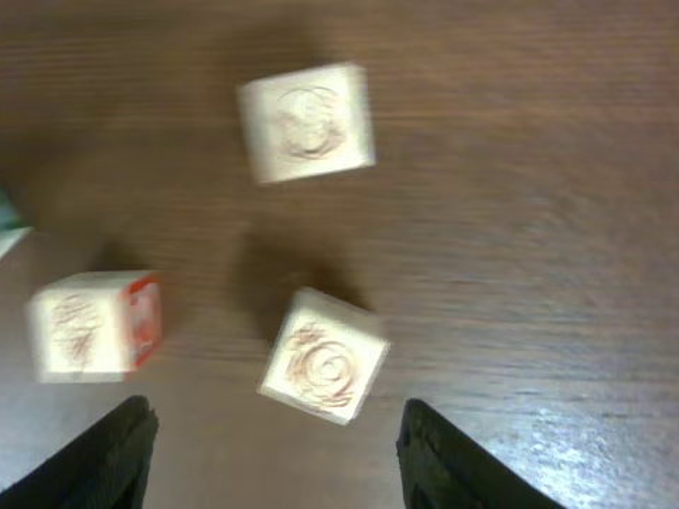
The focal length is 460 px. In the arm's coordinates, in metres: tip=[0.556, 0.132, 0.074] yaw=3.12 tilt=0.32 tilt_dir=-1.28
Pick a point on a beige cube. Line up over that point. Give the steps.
Beige cube: at (331, 347)
Spot straight below the gripper: (289, 344)
Error right in the picture ≈ 0.013 m
Error up in the picture ≈ -0.001 m
Picture right, in the arm's axes = (cos(yaw), sin(yaw)) = (cos(3.12), sin(3.12)) = (-1.000, 0.022)
Picture up, in the arm's axes = (-sin(yaw), cos(yaw)) = (-0.022, -1.000)
Move = error right · picture right + error up · picture up = 0.013 · (-1.000, 0.022) + (-0.001) · (-0.022, -1.000) = (-0.013, 0.001) m
Target = tip + move = (0.556, 0.132) + (-0.013, 0.001) = (0.543, 0.133) m
Distance to move = √((-0.013)² + 0.001²) = 0.013 m
Already lined up (within 0.02 m)? 0.013 < 0.02, so yes
